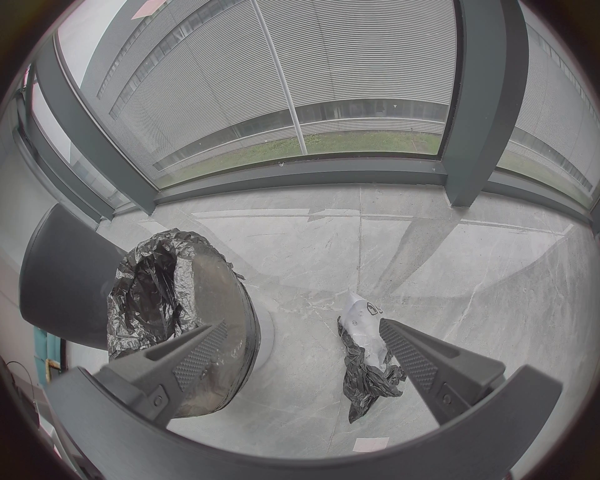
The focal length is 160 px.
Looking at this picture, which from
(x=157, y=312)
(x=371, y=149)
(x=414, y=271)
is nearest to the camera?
(x=157, y=312)

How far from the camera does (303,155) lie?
0.493 meters

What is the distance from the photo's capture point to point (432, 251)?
0.308 metres

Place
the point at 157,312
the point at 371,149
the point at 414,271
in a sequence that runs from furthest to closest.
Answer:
the point at 371,149, the point at 414,271, the point at 157,312

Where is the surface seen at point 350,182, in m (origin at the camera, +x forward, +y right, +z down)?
(0.468, 0.155, -0.176)

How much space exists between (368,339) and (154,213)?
47.05 inches

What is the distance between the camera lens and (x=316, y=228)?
0.423 meters

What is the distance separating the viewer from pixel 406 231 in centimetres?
35.2

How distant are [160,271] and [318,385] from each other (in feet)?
1.097

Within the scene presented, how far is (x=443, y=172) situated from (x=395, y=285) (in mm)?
362

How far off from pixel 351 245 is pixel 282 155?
37.0 cm

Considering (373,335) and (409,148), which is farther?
(409,148)

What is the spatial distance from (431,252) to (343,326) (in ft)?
0.867

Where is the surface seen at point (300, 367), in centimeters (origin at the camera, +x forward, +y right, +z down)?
(26.9, 0.2, 25.1)

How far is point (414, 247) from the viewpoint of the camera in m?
0.328

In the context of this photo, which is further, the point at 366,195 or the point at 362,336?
the point at 366,195

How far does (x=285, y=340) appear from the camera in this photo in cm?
30.4

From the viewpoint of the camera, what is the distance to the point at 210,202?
635mm

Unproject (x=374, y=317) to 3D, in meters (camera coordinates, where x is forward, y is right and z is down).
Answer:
(0.224, 0.116, 0.121)

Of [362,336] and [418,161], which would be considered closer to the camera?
[362,336]

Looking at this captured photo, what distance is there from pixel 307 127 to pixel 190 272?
0.453 m

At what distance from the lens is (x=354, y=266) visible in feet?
1.140

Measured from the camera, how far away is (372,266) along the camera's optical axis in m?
0.336
